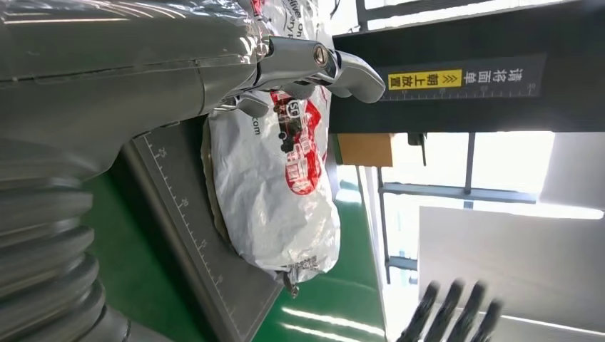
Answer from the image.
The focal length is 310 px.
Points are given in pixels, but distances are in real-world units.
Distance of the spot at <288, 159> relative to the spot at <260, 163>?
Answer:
About 25mm apart.
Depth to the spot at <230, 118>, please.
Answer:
It's about 242mm away.
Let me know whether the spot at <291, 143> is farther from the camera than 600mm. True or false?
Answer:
False
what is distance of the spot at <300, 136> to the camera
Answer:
Approximately 260mm.
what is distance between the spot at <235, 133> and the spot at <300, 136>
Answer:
About 54mm, straight-line.
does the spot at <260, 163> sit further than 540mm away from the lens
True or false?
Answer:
False
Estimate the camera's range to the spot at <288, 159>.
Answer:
Roughly 266mm.
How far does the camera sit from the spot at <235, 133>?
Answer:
247mm.
